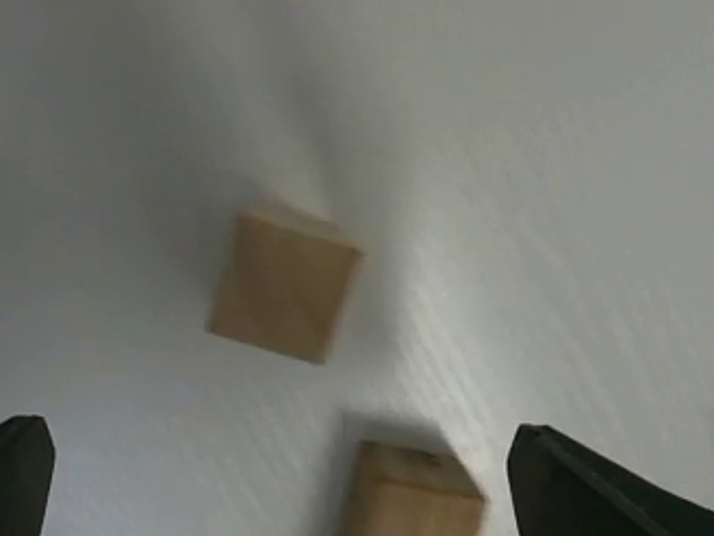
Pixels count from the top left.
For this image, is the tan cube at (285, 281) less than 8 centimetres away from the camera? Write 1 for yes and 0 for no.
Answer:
0
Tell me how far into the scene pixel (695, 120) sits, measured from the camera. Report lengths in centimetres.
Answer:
23.6 centimetres
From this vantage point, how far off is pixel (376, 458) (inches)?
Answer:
8.8 inches
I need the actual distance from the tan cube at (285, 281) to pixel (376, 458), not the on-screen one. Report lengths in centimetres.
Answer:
5.7 centimetres
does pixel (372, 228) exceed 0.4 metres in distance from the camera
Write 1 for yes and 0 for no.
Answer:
0
